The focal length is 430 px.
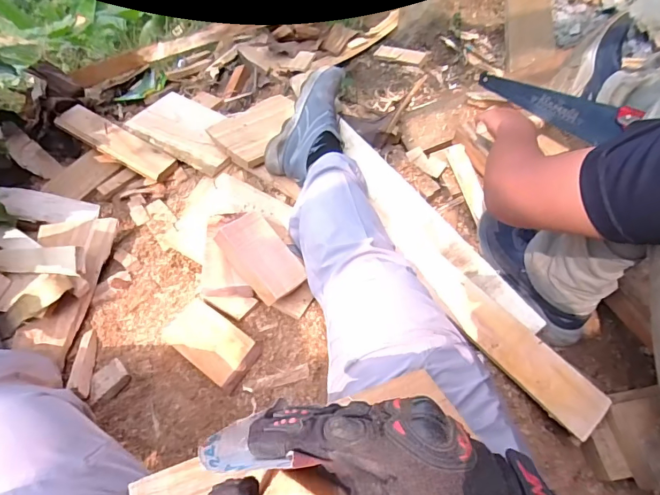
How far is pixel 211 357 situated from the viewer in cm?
71.4

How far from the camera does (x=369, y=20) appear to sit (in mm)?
1492

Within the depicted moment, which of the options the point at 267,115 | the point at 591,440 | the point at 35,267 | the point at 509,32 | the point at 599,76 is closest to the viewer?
the point at 591,440

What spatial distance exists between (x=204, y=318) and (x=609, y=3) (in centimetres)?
145.7

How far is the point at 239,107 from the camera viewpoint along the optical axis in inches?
49.55

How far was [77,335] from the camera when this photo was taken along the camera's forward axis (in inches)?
32.13

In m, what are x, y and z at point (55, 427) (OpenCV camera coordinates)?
(-0.251, 0.165, 0.392)

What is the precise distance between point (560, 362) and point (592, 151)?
400 mm

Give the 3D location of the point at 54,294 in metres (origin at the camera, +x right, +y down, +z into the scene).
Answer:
(-0.488, 0.083, 0.760)

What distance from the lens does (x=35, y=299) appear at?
76.1 cm

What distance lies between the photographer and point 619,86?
908 mm

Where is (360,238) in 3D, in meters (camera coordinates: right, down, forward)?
(0.051, -0.015, 0.721)

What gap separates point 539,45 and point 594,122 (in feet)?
1.535

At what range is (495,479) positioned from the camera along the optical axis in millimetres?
251

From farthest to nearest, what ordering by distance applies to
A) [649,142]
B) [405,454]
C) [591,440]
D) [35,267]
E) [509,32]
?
[509,32] → [35,267] → [591,440] → [649,142] → [405,454]

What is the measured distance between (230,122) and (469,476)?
39.64 inches

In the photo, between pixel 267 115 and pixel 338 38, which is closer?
pixel 267 115

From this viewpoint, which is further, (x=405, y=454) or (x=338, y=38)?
(x=338, y=38)

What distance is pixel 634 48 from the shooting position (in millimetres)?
1214

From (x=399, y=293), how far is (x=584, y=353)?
446 mm

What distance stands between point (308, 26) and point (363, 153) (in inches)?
29.31

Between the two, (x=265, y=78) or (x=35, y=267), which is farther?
(x=265, y=78)

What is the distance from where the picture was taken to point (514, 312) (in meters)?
0.789
